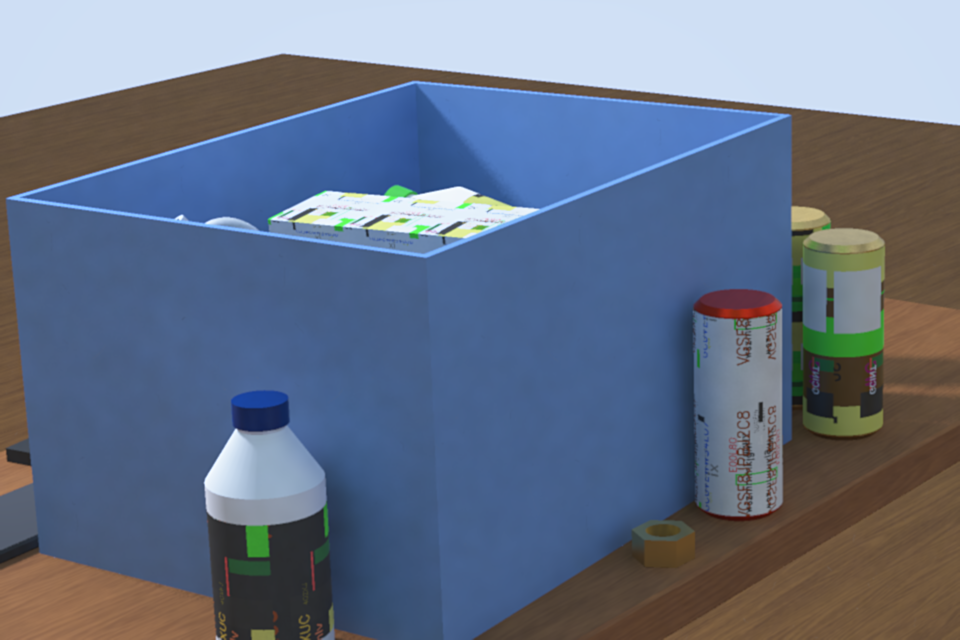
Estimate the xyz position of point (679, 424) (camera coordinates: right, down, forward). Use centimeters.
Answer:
(12.2, 6.4, 143.0)

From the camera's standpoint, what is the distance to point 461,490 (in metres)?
1.24

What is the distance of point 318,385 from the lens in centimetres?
125.1

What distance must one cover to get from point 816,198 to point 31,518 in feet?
13.92

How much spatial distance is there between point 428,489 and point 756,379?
0.26 meters

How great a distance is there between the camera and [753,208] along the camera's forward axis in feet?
4.84

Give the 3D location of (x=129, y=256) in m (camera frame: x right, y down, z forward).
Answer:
(-0.196, -0.035, 1.307)

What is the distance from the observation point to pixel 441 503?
4.025ft

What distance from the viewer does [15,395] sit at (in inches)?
168.75

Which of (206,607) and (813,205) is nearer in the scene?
(206,607)

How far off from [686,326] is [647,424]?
0.07 m

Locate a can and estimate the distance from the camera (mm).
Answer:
(738, 404), 1397 mm

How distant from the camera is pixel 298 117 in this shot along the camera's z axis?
5.106ft

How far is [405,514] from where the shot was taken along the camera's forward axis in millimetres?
1238

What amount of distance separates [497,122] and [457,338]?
1.426ft

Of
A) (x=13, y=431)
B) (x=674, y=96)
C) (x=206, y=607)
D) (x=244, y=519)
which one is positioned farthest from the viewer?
(x=674, y=96)

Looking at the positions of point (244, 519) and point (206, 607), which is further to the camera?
point (206, 607)

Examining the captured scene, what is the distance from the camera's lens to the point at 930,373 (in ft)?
5.54
